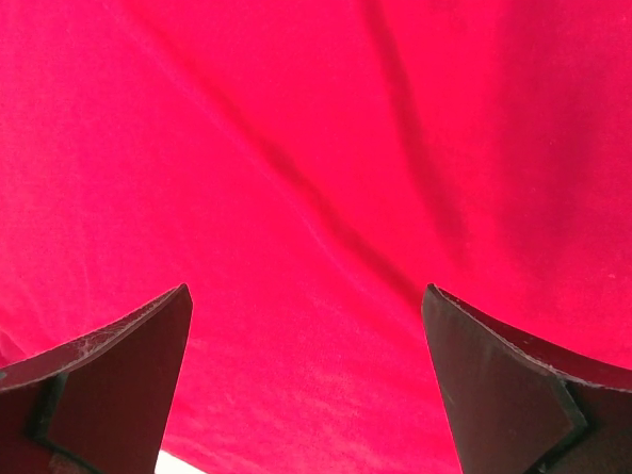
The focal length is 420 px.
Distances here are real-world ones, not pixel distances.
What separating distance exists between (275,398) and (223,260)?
0.09 m

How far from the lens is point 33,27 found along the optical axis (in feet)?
0.92

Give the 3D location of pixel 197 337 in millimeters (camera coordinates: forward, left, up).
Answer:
(276, 79, -67)

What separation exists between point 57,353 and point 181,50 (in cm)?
19.7

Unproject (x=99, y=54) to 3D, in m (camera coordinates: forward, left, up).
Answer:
(0.261, 0.137, 0.116)

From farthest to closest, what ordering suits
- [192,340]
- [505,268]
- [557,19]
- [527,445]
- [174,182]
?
[192,340] → [174,182] → [505,268] → [557,19] → [527,445]

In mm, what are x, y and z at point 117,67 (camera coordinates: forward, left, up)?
(257, 124, 106)

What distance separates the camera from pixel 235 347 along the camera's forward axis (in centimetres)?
26.4

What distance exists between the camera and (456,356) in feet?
0.39

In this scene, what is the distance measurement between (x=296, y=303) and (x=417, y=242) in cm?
7.7

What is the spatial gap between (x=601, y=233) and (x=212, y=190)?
19.4 cm

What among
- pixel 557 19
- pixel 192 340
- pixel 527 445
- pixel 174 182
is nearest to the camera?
pixel 527 445

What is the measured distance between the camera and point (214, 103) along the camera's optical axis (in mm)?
233

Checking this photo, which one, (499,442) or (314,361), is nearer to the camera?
(499,442)

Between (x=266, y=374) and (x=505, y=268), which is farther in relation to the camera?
(x=266, y=374)

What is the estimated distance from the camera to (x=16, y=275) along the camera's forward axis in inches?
13.81

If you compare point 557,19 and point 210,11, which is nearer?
point 557,19

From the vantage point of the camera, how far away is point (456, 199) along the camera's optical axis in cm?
19.0

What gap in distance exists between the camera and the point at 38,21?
10.88 inches

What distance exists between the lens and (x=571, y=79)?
0.537ft

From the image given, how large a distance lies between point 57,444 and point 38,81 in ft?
0.99

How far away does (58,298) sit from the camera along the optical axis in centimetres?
33.2

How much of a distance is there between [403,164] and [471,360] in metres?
0.11
